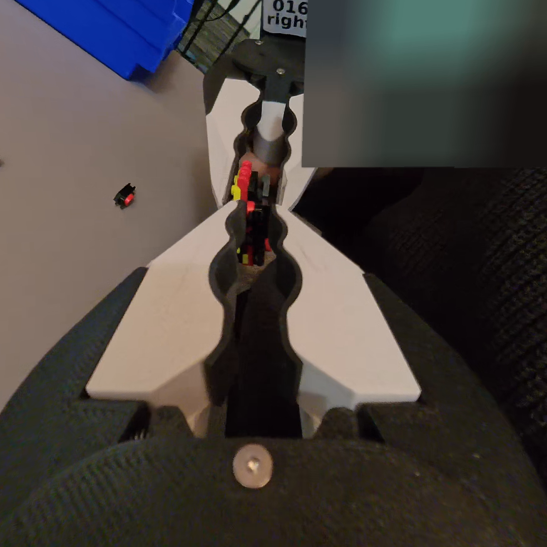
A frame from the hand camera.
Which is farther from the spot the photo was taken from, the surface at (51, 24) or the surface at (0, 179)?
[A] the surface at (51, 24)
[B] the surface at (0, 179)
A
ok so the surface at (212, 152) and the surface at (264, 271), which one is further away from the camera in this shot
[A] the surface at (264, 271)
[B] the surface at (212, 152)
A
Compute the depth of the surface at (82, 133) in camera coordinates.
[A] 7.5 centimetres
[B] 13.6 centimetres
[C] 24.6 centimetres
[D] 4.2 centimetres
C
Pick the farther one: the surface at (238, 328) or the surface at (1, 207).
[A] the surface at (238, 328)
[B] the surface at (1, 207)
A
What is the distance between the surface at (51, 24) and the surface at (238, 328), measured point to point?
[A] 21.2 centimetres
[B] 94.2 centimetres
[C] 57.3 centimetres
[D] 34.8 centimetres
D
